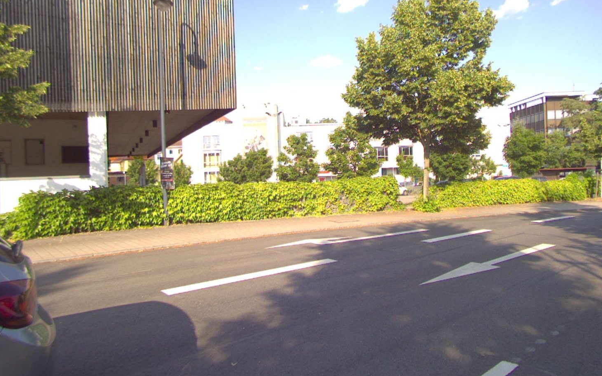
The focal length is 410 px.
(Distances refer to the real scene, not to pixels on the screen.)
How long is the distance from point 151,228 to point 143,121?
29.9 ft

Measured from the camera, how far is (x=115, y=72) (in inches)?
463

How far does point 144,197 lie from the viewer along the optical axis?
1101 centimetres

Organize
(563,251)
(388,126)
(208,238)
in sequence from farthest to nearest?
1. (388,126)
2. (208,238)
3. (563,251)

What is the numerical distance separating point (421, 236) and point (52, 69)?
35.0ft

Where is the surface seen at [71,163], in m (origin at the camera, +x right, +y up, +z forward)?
(-9.58, 0.96, 16.85)

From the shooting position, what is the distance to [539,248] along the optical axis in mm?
8183

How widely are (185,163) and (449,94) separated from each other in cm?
5982

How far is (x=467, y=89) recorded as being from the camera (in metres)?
14.3

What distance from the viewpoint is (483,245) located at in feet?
28.1

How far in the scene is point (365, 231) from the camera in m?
10.5

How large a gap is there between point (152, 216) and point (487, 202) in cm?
1414

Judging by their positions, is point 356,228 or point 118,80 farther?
point 118,80

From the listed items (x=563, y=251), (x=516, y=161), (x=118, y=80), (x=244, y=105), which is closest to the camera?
(x=563, y=251)

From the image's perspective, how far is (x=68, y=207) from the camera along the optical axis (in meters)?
9.72

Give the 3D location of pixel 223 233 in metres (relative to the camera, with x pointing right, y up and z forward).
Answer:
(-1.87, -1.05, 9.92)

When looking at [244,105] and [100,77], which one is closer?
[100,77]

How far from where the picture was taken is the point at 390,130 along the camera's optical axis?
18139 mm

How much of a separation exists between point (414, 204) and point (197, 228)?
956 centimetres

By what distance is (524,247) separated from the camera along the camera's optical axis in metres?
8.34

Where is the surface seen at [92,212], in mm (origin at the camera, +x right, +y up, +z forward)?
(-5240, -604, 10226)

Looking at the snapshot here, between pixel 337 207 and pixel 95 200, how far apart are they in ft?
25.7

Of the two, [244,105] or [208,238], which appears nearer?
[208,238]
